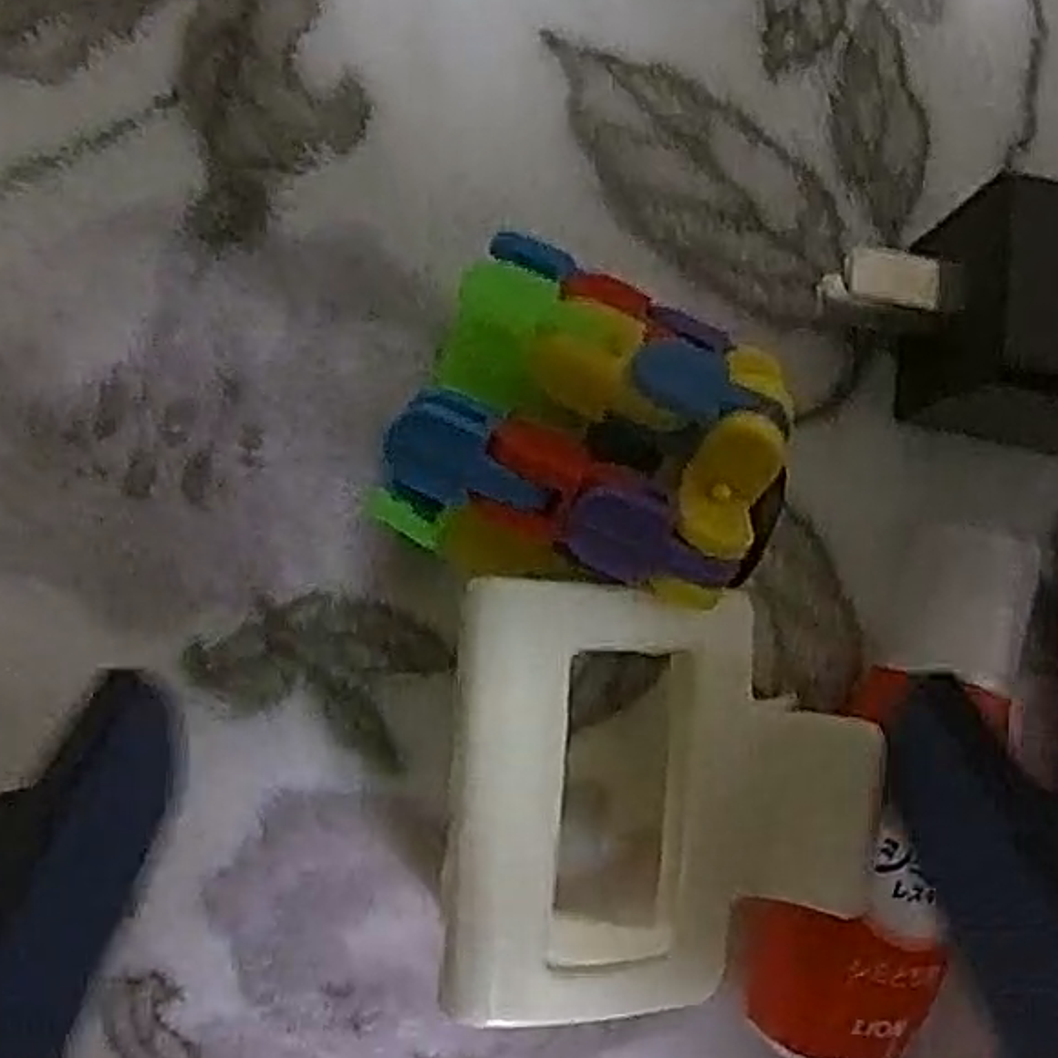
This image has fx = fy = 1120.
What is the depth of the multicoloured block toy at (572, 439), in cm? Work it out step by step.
Actual size ≈ 4.0 cm
Edges: (434, 372), (765, 534)
Apparent size = √((765 − 434)² + (534 − 372)²) = 369 px
Depth = focal length × actual size ÷ apparent size = 1120 × 4.0 ÷ 369 = 12.1 cm
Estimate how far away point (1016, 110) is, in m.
0.161
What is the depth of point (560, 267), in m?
0.131
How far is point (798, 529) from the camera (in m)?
0.148
